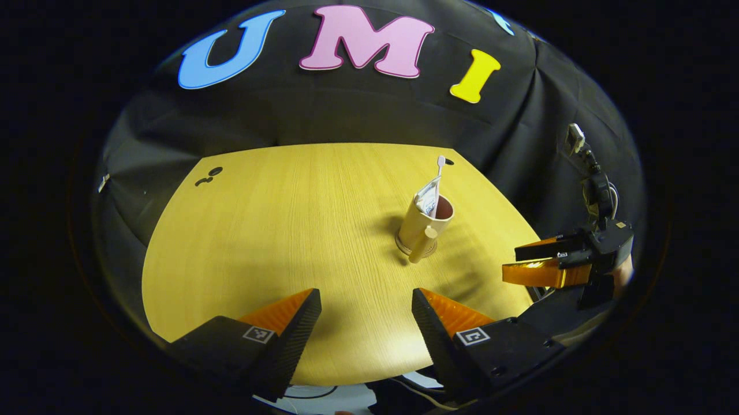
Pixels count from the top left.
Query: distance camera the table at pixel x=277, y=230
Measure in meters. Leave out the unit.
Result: 0.324
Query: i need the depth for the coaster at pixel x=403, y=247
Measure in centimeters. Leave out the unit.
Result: 34.1
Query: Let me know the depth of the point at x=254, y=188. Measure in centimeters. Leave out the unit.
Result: 40.1
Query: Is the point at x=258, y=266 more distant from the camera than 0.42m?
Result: No.
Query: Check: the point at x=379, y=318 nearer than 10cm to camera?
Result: No.
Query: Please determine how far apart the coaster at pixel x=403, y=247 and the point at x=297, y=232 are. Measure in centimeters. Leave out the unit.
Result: 20.5
